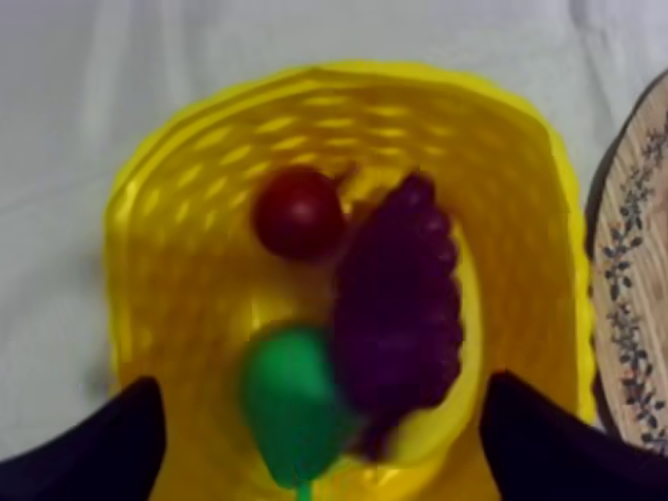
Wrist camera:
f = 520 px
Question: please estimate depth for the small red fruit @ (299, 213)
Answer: about 25.8 centimeters

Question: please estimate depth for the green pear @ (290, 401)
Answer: about 23.9 centimeters

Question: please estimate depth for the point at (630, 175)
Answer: about 26.6 centimeters

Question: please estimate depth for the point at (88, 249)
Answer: about 31.2 centimeters

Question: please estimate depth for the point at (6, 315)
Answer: about 31.9 centimeters

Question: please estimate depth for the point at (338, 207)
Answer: about 26.4 centimeters

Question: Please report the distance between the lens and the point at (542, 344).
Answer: about 20.6 centimeters

